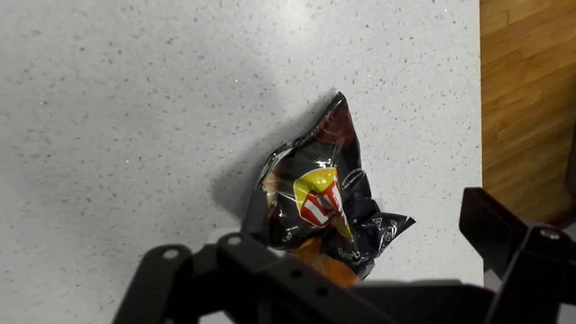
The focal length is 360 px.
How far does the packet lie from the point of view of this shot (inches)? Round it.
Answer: The depth is 11 in.
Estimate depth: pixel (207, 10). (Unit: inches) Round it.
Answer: Maybe 9 in.
